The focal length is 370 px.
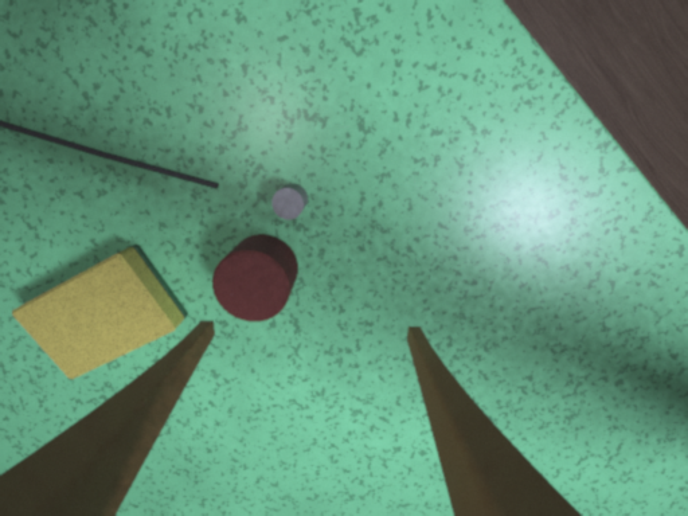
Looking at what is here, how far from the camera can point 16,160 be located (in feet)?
0.821

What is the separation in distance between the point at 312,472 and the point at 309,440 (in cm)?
3.8

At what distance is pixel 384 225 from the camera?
256mm

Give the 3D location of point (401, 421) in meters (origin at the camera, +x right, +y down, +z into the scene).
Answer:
(0.049, 0.139, 0.313)

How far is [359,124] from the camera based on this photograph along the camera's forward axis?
0.235 metres

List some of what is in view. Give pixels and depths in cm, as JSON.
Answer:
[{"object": "cap", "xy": [289, 200], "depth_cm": 23.1}, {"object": "sponge", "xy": [102, 312], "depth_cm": 25.9}, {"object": "cylinder", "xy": [255, 278], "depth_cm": 23.0}]

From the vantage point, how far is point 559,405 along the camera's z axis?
0.992ft

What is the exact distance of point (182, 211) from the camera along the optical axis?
10.17 inches

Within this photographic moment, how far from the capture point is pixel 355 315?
281 mm

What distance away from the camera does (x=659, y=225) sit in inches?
9.84

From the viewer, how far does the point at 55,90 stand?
234mm

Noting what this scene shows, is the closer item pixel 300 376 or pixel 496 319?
pixel 496 319

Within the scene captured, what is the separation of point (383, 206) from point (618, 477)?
325mm

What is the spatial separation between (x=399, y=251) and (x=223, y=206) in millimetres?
128

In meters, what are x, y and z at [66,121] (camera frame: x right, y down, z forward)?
(-0.182, -0.089, 0.241)

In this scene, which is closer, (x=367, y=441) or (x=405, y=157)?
(x=405, y=157)

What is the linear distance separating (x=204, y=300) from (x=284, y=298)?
83 mm
